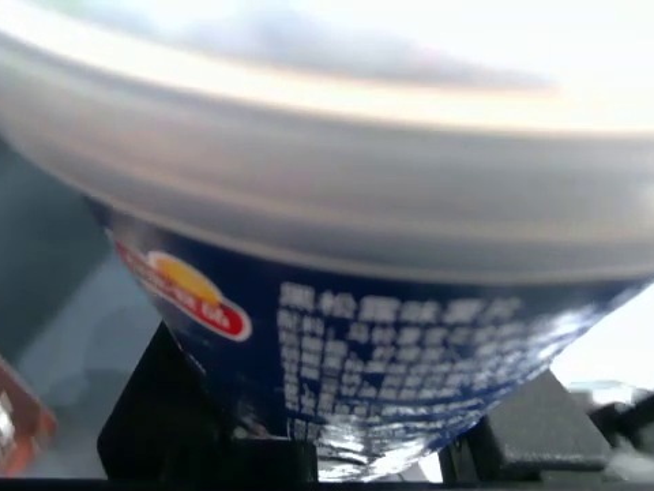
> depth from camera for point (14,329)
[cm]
28.7 cm
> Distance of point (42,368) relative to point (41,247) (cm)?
10.4 cm
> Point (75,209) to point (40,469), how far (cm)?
20.5 cm
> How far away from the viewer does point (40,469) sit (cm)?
24.1 cm
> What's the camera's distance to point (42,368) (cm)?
27.6 cm
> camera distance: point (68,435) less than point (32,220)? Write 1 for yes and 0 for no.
1
